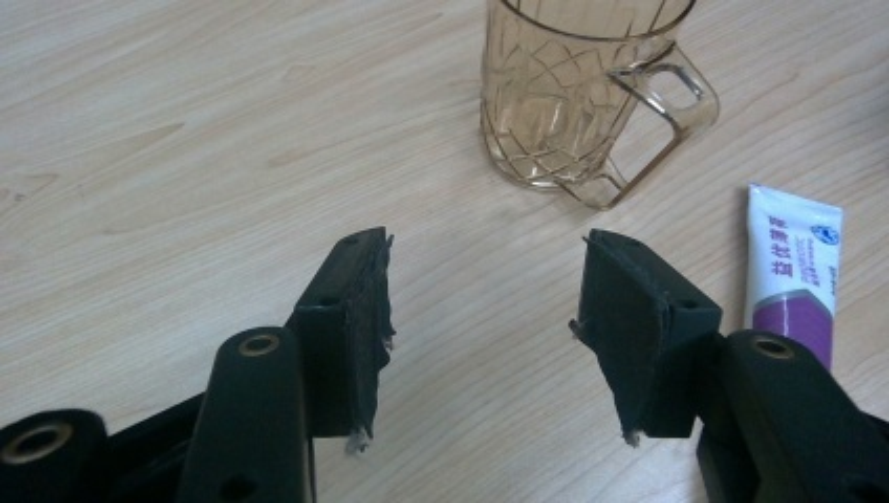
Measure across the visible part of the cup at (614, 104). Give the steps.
True span ≈ 9.7 cm
Edges: (483, 104), (718, 104)
Span in pixels = 718 - 483 = 235 px
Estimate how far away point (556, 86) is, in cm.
17.6
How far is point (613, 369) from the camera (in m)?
0.089
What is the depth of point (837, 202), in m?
0.239
